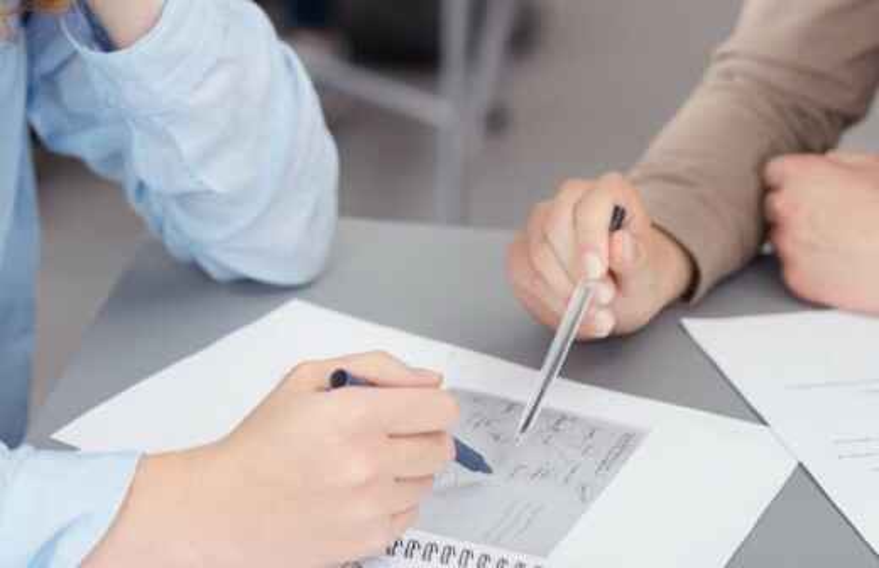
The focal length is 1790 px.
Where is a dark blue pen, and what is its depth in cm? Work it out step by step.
Location: (460, 447)
Edge pixels: (333, 372), (492, 472)
Apparent size = √((492 - 333)² + (472 - 372)²) = 188 px
Actual size ≈ 8.6 cm
Depth = focal length · actual size / apparent size = 1790 · 8.6 / 188 = 81.9 cm
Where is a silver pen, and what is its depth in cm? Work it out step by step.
Location: (563, 340)
Edge pixels: (518, 443), (621, 208)
Apparent size = √((621 - 518)² + (443 - 208)²) = 257 px
Actual size ≈ 12.8 cm
Depth = focal length · actual size / apparent size = 1790 · 12.8 / 257 = 89.2 cm
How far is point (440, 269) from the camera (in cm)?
103.8
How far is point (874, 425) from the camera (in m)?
0.874
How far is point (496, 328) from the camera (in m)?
0.972
